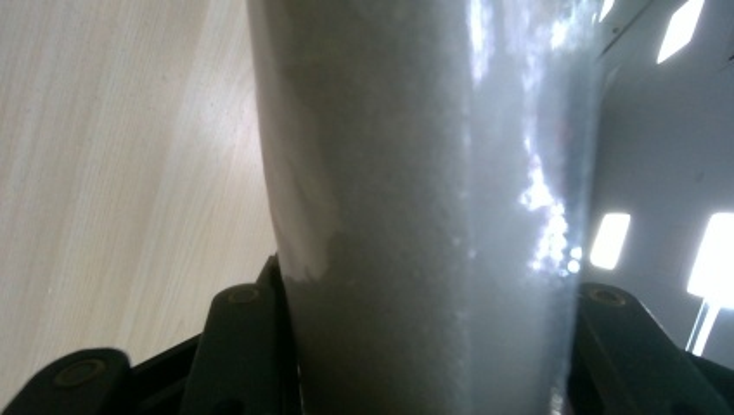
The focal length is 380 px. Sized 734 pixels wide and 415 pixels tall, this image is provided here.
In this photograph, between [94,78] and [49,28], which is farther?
[94,78]

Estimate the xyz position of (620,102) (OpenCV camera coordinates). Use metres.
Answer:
(2.316, -0.952, 3.401)

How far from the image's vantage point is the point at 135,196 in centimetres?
22.4

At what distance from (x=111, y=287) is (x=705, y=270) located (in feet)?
10.613

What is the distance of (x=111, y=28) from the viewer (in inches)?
7.12

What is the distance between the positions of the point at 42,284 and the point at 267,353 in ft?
0.621

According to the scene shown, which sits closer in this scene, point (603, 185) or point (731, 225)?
point (731, 225)

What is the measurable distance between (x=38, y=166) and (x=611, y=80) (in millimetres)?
4384

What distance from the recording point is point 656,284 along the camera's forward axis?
105.75 inches

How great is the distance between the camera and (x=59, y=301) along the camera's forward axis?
0.195 meters

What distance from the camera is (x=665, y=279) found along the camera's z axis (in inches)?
103.80

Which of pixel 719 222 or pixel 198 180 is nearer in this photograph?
pixel 198 180

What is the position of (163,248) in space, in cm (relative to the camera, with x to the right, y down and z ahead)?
(-14.1, 2.8, 26.1)

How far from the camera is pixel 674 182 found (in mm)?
2760

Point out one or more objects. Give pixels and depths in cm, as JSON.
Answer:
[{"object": "bag", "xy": [424, 208], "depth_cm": 5.4}]

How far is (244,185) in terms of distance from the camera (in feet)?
1.124

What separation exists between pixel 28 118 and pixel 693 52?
3999mm

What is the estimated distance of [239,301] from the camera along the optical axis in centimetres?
7.4
